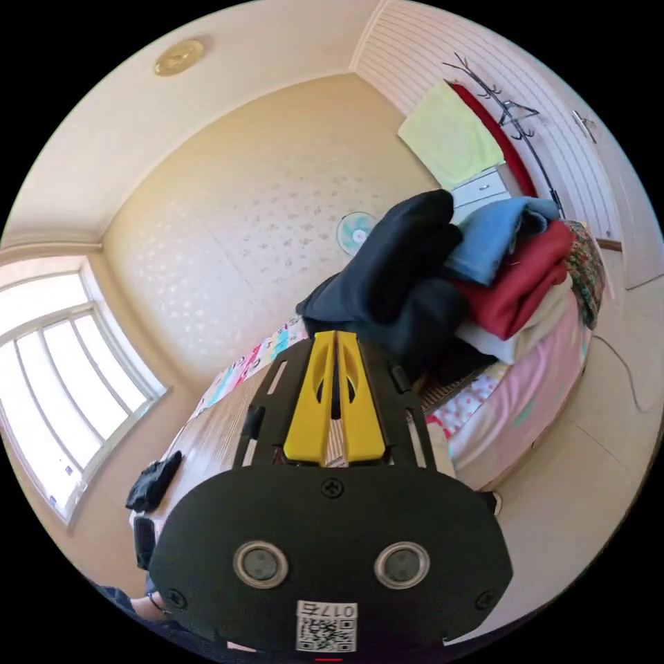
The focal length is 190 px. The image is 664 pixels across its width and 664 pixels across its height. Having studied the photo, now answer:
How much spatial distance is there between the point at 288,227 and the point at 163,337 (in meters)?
1.905

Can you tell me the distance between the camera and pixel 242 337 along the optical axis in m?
1.925

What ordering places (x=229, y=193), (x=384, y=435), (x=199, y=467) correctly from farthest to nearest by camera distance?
(x=229, y=193), (x=199, y=467), (x=384, y=435)

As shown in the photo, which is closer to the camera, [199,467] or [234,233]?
[199,467]

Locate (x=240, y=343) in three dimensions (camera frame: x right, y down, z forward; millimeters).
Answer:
(-969, 44, 1941)

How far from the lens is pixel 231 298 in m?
1.793

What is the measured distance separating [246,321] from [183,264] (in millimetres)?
955

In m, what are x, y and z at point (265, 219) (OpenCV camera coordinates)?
(-0.628, -1.154, 1.605)

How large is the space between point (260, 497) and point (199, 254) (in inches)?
88.58

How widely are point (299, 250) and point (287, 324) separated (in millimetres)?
734

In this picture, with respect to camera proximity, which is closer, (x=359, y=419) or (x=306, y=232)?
(x=359, y=419)

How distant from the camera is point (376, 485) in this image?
1.75 inches

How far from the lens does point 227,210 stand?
4.973 ft

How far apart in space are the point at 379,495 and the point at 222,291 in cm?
211.7

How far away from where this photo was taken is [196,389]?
6.565 feet

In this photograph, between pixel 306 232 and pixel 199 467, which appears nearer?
pixel 199 467

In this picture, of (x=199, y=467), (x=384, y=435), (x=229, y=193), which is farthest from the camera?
(x=229, y=193)

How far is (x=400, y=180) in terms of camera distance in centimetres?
159.6

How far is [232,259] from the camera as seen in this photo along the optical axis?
5.515ft

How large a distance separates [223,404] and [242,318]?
1.064 meters

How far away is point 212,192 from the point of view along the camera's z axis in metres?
1.424

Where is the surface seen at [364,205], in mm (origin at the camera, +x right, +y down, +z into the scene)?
(334, -1336, 1661)

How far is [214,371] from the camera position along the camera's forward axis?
6.542ft
